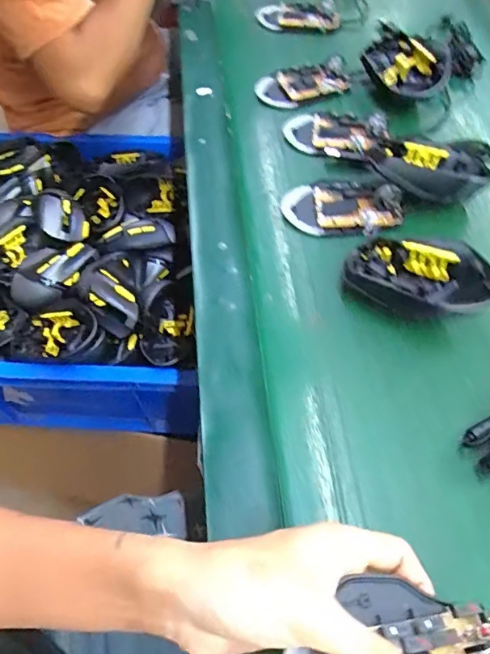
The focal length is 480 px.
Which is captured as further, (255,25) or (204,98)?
(255,25)

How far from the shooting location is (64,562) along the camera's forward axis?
0.805 feet

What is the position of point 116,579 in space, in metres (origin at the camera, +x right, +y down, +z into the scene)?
(-0.063, 0.124, 0.234)

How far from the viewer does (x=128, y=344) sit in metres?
0.587

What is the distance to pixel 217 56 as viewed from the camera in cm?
62.8

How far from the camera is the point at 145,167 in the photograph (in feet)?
2.392

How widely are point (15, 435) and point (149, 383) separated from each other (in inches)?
11.18

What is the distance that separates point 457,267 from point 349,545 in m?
0.243

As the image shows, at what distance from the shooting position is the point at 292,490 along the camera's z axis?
1.049 feet

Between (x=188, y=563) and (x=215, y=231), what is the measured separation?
0.971ft

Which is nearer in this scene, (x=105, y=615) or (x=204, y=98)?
(x=105, y=615)

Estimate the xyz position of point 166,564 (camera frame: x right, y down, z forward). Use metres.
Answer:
(-0.038, 0.114, 0.229)

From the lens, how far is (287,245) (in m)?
0.444

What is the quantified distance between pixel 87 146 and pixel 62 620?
716mm

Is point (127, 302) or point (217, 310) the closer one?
point (217, 310)

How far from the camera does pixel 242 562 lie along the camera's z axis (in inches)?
8.76

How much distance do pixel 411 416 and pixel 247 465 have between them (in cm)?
12.7

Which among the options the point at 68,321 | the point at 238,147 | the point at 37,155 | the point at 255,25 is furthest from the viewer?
the point at 37,155

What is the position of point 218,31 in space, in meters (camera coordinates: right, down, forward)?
(-0.037, -0.414, 0.668)

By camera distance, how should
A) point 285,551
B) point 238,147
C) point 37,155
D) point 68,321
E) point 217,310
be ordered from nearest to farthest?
point 285,551
point 217,310
point 238,147
point 68,321
point 37,155

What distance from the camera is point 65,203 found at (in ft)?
2.144

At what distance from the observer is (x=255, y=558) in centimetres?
22.4

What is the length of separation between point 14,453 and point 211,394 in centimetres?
48.7
